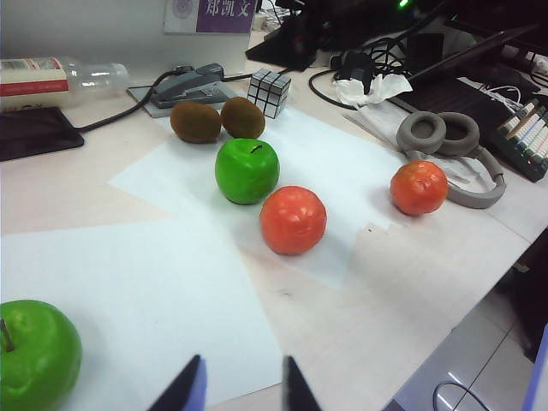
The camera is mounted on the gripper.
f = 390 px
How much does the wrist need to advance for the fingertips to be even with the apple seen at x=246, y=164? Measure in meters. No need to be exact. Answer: I'd say 0.35 m.
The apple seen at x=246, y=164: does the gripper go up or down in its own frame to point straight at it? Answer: Move the gripper down.
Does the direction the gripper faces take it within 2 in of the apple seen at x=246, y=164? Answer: nope
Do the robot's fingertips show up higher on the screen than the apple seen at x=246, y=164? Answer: Nope.
